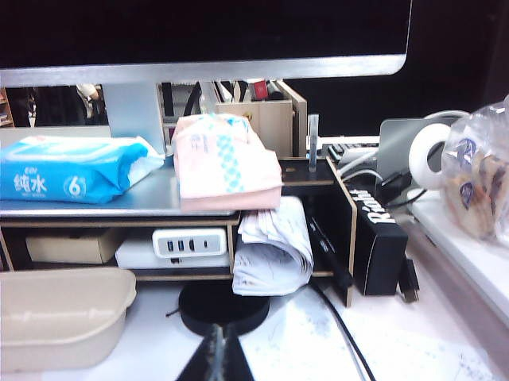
Input: If the robot clears objects from left to right in the image, which does it pick first, the blue wipes pack located at (72, 171) or the pink pack located at (223, 163)?
Output: the blue wipes pack
Input: Which way should the gripper drift, right or left, to bump into the blue wipes pack located at (72, 171)?
Output: left
